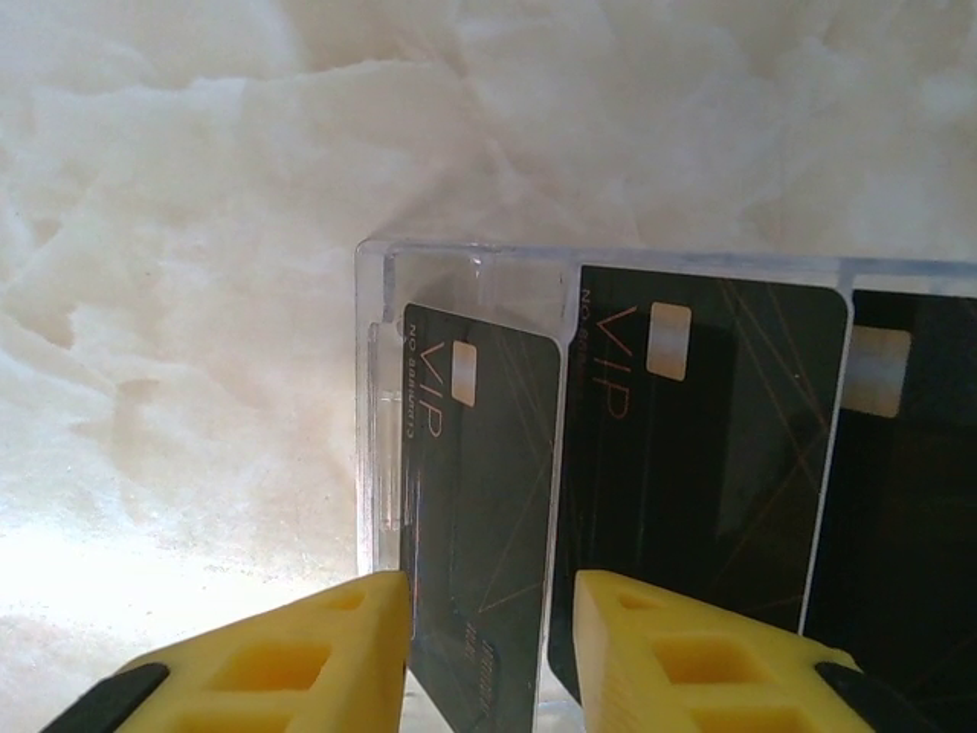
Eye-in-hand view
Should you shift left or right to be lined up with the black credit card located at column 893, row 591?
right
